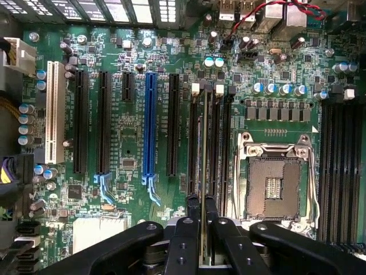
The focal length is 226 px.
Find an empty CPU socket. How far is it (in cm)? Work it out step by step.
Pixel: (274, 183)
Edges: (272, 219), (275, 158)
Size in the image = √((275 - 272)² + (219 - 158)²) = 61 px
Real size ≈ 5.7 cm
Depth = focal length · real size / size in the image = 226 · 5.7 / 61 = 21.1 cm
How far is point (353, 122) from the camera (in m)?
0.211
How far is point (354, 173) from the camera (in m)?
0.210
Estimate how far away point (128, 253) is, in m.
0.089
